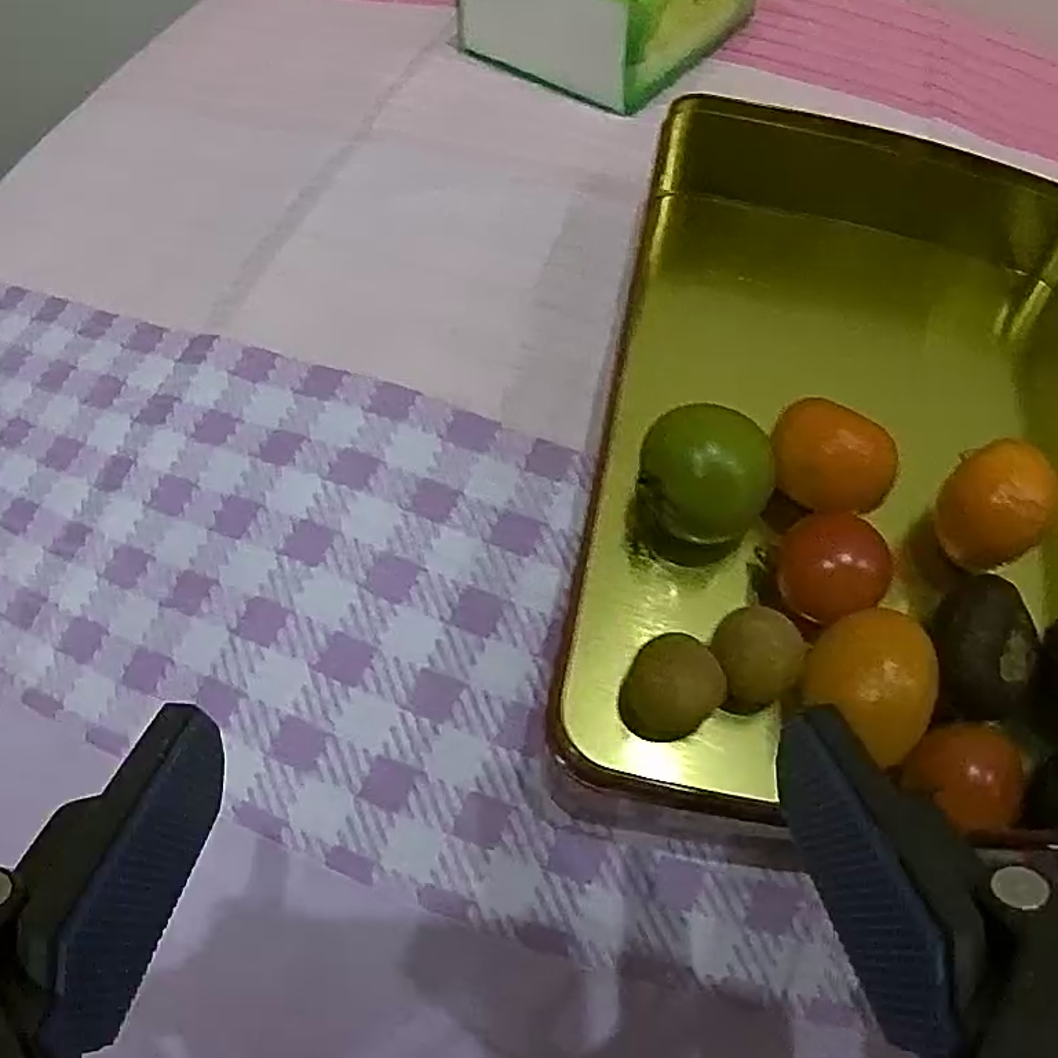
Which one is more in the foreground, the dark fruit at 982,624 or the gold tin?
dark fruit
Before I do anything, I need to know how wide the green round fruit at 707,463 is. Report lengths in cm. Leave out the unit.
3.5
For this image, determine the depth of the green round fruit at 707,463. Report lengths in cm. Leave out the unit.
21.6
